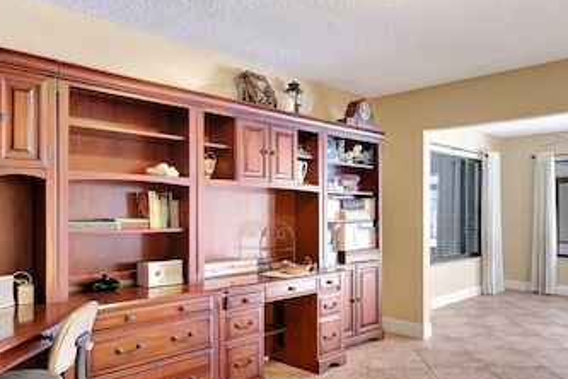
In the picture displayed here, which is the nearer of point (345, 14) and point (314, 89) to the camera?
point (345, 14)

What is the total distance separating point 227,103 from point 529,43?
2282 mm

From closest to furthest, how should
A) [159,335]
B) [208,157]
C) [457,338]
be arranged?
1. [159,335]
2. [208,157]
3. [457,338]

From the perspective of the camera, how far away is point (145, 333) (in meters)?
2.63

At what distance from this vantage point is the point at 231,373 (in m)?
3.02

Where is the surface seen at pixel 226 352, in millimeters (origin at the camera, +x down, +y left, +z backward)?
(1094, 372, -3010)

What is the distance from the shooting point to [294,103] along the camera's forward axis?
4.01m

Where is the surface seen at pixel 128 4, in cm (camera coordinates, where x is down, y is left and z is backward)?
(-113, 93, -301)

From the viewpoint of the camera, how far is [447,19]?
2996 mm

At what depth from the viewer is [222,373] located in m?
2.97

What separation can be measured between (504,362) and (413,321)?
103 cm

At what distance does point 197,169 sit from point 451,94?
103 inches

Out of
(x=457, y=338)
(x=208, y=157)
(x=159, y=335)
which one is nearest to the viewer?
(x=159, y=335)

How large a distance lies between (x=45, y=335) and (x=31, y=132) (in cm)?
107

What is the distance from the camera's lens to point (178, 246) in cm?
329

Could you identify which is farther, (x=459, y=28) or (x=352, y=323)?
(x=352, y=323)

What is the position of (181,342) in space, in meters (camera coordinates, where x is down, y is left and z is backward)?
(0.94, 0.61, -2.78)

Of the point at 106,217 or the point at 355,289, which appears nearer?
the point at 106,217

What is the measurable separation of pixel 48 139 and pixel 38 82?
11.9 inches

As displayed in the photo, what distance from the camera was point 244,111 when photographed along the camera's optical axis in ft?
11.5

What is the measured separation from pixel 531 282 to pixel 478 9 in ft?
17.7

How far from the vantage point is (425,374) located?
11.3ft

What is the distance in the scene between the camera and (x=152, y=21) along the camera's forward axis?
3257 millimetres
